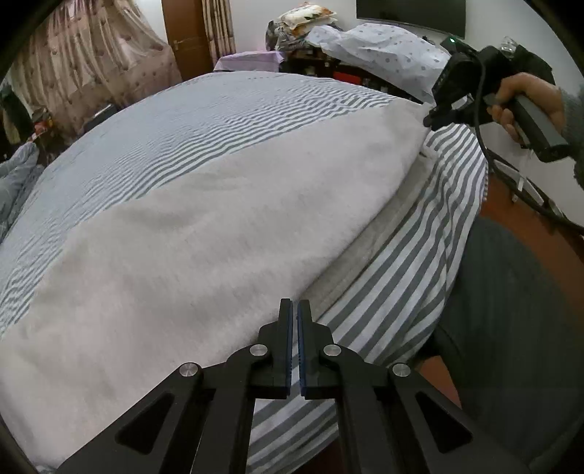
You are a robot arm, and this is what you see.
Estimate how far from the lens pixel (423,290) is. (in centimeters) I'd estimate 18.0 centimeters.
whats closer to the camera pixel (332,82) or pixel (155,156) Closer: pixel (155,156)
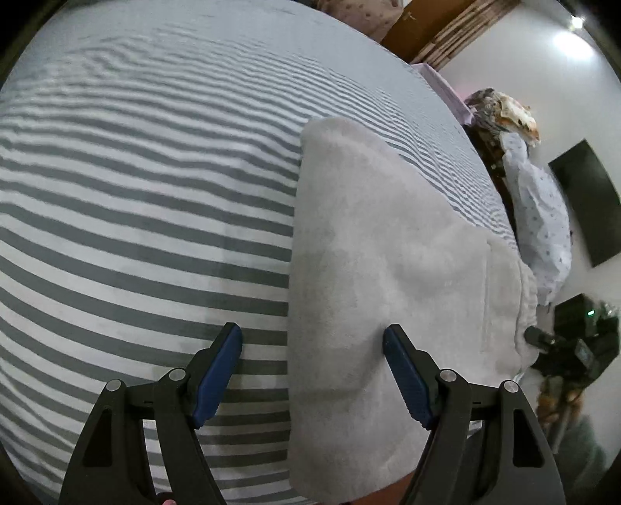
Estimate how far from the lens pixel (277,422) is. (in centimeters) I'd estimate 11.0 centimeters.
whats closer to the camera pixel (260,309) or pixel (127,321) Closer: pixel (127,321)
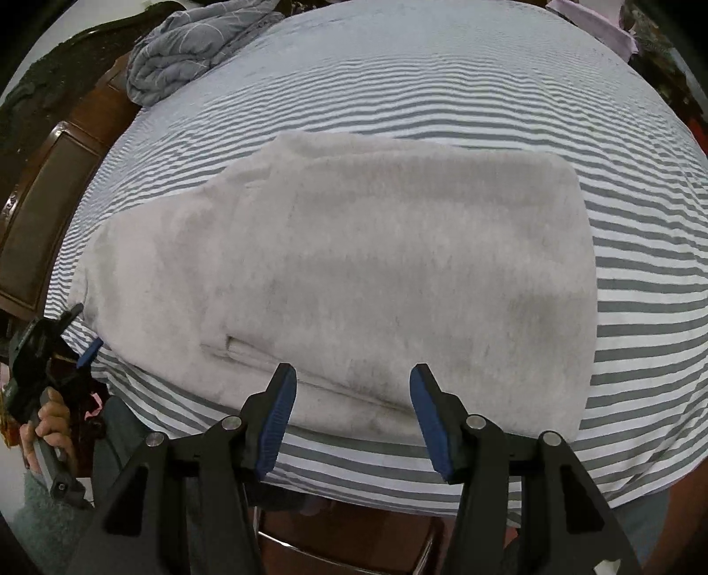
Estimate how far from the lens pixel (289,202) is. (in centimeters) I'd estimate 21.4 centimeters.
whats closer to the camera pixel (237,153) or pixel (310,330) Closer: pixel (310,330)
